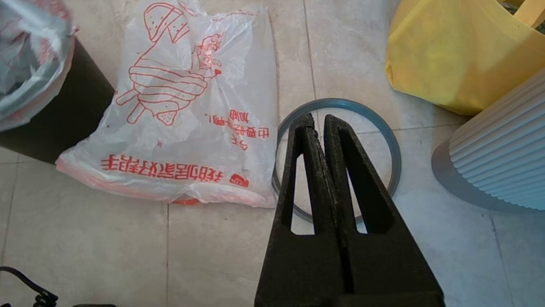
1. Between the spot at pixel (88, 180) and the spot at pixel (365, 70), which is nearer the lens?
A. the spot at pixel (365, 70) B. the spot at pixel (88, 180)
B. the spot at pixel (88, 180)
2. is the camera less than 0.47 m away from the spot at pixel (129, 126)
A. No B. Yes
A. No
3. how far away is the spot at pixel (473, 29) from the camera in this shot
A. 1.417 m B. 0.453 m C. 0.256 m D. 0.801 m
B. 0.453 m
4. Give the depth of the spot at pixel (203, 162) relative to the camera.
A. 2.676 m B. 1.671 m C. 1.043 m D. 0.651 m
D. 0.651 m
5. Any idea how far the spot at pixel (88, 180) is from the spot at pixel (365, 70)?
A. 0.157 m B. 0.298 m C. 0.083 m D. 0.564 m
D. 0.564 m
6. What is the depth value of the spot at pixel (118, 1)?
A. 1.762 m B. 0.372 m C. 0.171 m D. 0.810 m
D. 0.810 m
